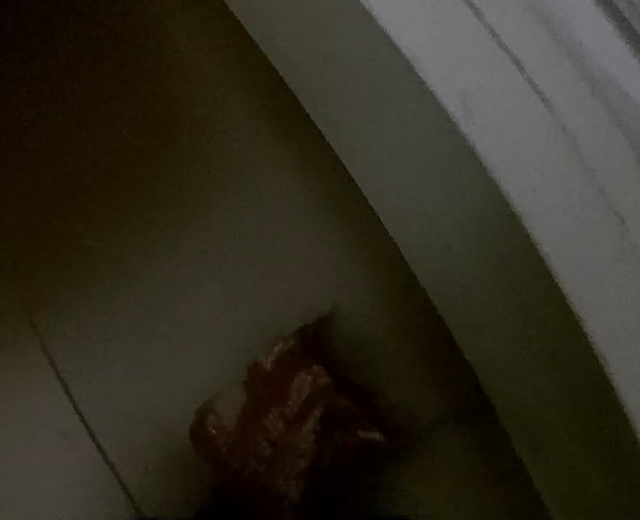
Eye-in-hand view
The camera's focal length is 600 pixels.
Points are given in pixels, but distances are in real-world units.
Say how far pixel (6, 445) is from pixel (131, 86). No need to be exact. 13 cm
What's the range from the camera to pixel (131, 86)? No need to be exact. 19 cm
At what distance from the camera does pixel (236, 274) appear? No need to be exact. 18 cm
Tell me how far it is between pixel (102, 415) and pixel (177, 276). No need to be exact. 5 cm
Depth estimate for pixel (102, 415), please. No need to be exact. 18 cm
